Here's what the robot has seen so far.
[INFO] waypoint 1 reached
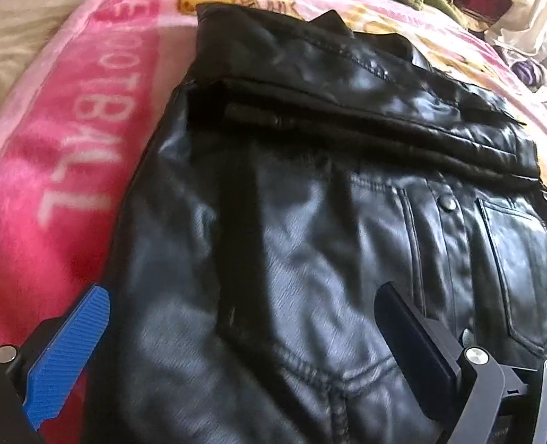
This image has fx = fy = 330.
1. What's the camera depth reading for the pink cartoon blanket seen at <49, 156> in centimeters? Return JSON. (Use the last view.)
{"answer_cm": 18.2}
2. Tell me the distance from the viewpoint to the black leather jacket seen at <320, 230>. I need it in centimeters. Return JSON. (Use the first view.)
{"answer_cm": 19.2}
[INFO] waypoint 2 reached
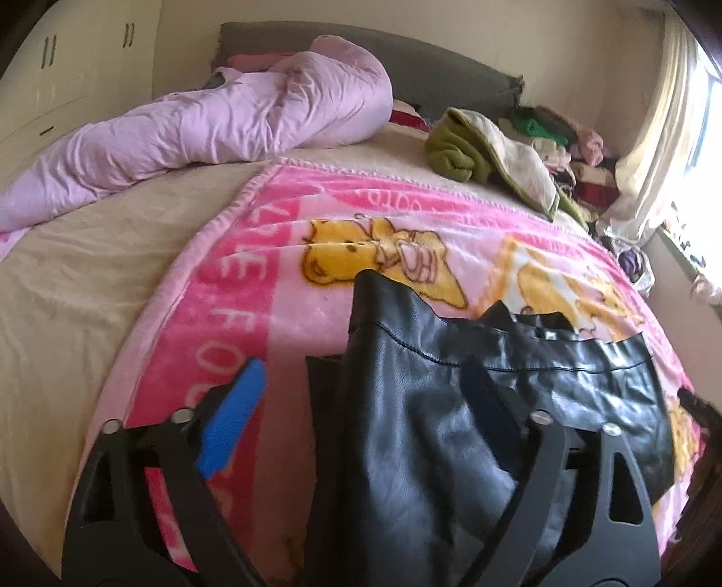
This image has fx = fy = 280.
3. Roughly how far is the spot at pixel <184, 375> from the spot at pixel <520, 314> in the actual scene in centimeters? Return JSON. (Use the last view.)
{"answer_cm": 35.8}
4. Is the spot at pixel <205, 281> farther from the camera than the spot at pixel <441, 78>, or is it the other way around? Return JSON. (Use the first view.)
{"answer": "spot at pixel <441, 78>"}
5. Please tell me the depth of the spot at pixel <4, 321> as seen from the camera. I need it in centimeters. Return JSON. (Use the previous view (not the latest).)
{"answer_cm": 12.2}
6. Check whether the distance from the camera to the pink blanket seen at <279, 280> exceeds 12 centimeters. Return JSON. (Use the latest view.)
{"answer": true}
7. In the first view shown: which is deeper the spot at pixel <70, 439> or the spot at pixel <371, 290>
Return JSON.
{"answer": "spot at pixel <371, 290>"}
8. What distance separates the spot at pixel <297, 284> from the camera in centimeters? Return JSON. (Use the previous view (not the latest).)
{"answer_cm": 16.4}
